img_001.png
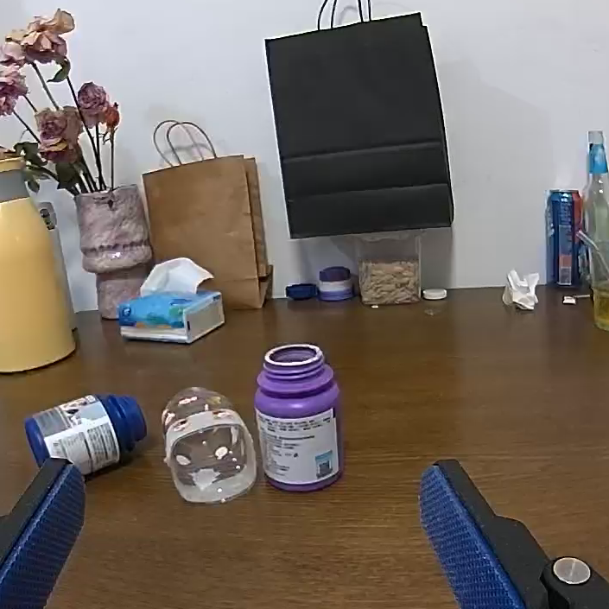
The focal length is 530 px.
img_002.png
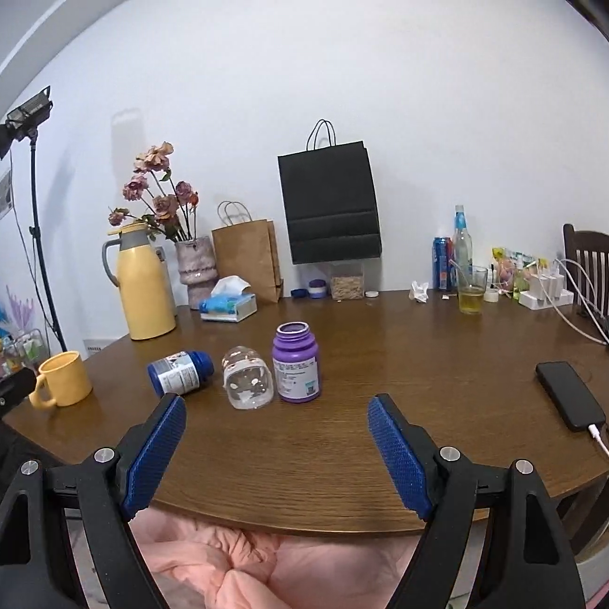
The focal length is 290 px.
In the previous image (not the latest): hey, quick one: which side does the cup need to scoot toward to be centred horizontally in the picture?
right

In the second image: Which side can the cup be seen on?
left

